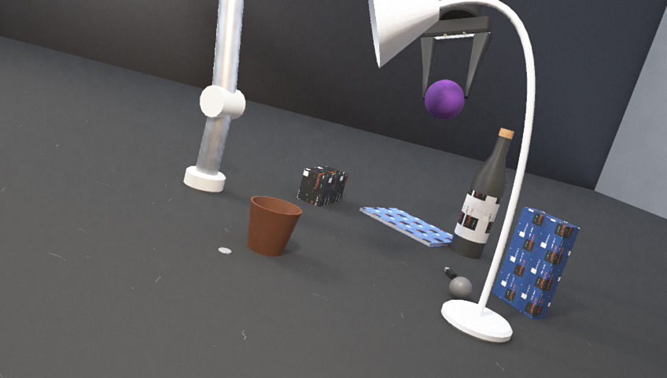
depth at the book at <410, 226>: 1.328 metres
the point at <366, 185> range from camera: 1.751 metres
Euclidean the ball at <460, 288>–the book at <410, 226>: 0.417 metres
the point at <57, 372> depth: 0.471 metres
